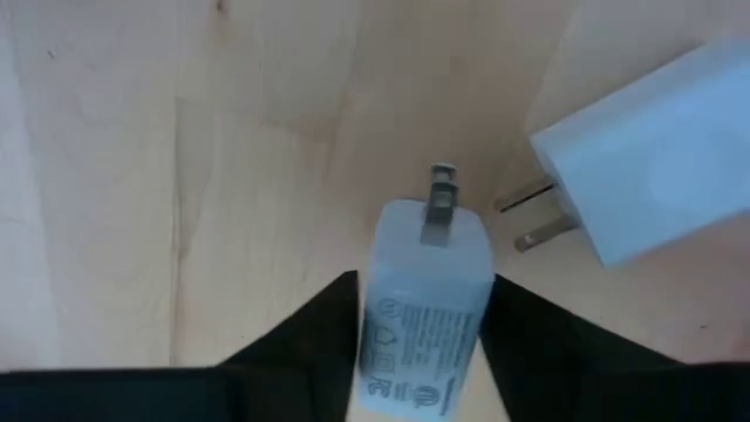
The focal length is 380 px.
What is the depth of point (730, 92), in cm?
7.2
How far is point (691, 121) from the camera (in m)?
0.075
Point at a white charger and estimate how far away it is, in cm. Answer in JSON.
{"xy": [424, 311], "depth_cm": 8.4}
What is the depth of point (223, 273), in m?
0.138
